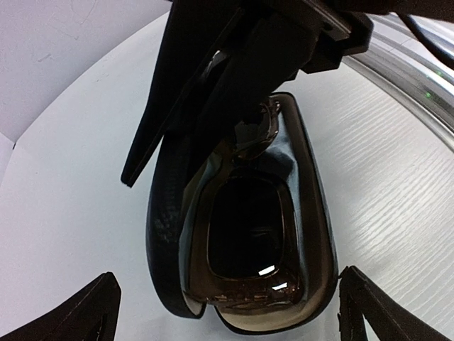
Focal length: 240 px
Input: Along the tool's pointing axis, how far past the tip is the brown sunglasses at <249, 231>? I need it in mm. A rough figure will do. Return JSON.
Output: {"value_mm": 17}
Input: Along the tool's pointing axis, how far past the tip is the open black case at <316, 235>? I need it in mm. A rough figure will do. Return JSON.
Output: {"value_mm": 11}
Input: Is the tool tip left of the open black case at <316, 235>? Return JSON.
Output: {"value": true}
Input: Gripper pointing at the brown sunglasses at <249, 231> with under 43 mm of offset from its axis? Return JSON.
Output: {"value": true}
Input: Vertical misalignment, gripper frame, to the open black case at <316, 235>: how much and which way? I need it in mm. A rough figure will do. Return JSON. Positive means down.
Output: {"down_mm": -21}
